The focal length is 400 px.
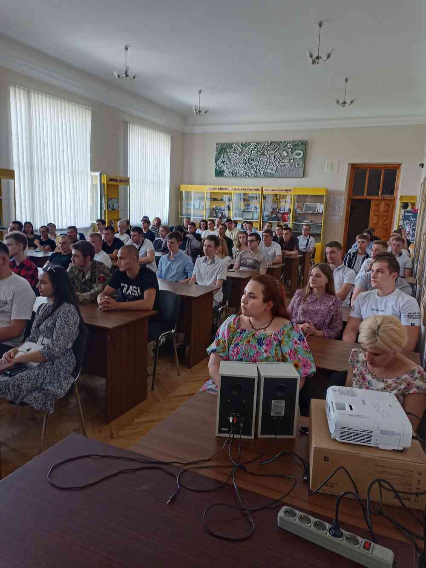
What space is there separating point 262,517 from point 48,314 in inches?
75.7

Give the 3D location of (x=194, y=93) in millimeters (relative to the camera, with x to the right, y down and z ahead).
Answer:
(-434, -4564, 9586)

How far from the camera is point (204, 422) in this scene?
156 cm

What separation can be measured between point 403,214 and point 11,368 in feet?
29.3

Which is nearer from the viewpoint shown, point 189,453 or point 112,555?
point 112,555

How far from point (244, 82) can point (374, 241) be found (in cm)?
533

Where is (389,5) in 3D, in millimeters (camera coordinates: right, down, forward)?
(2162, -3420, 4910)

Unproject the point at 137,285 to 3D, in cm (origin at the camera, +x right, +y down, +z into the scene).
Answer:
(-67, 2, 353)

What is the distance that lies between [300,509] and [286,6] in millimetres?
5800

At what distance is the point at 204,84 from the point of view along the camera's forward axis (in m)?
8.73

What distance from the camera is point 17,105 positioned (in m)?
7.07

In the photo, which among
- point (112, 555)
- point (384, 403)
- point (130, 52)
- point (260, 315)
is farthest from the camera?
point (130, 52)

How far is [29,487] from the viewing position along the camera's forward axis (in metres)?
1.15

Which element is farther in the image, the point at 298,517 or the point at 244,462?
the point at 244,462

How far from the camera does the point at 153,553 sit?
94 centimetres

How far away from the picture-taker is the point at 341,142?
10797mm

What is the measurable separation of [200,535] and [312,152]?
37.3 ft

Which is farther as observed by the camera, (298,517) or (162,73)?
(162,73)

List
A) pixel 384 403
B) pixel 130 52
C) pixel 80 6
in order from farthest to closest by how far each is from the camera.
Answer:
1. pixel 130 52
2. pixel 80 6
3. pixel 384 403

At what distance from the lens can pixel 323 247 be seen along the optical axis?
1100 cm

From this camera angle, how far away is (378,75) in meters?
7.52

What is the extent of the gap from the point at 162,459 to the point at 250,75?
8.11m

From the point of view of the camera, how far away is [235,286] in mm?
5664
